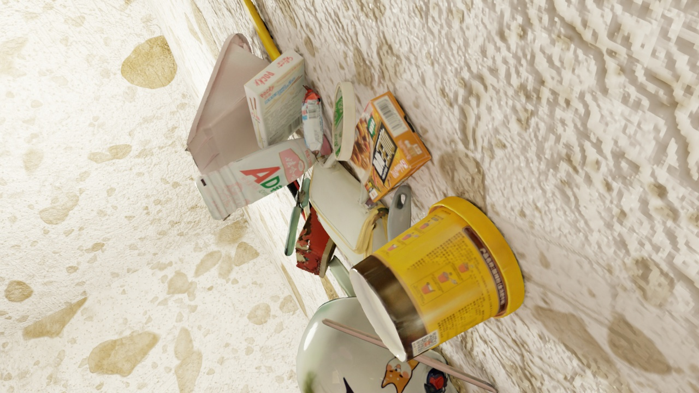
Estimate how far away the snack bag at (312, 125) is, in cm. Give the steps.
Edges: (309, 87), (315, 155)
True size across the view ~ 9.2 cm
Size in pixels = sqrt((315 - 309)**2 + (155 - 87)**2) = 68 px
Focal length ~ 500 px
Distance = focal length * true size / size in pixels = 500 * 9.2 / 68 = 67.6 cm
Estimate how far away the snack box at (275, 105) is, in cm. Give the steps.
Edges: (279, 56), (279, 142)
True size across the view ~ 12.3 cm
Size in pixels = 142 - 56 = 86 px
Distance = focal length * true size / size in pixels = 500 * 12.3 / 86 = 71.5 cm
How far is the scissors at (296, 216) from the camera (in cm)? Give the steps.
Edges: (309, 178), (287, 255)
True size across the view ~ 15.1 cm
Size in pixels = sqrt((309 - 287)**2 + (255 - 178)**2) = 80 px
Distance = focal length * true size / size in pixels = 500 * 15.1 / 80 = 94.4 cm
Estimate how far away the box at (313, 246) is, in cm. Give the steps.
Edges: (317, 216), (296, 266)
True size across the view ~ 10.1 cm
Size in pixels = sqrt((317 - 296)**2 + (266 - 216)**2) = 54 px
Distance = focal length * true size / size in pixels = 500 * 10.1 / 54 = 93.5 cm
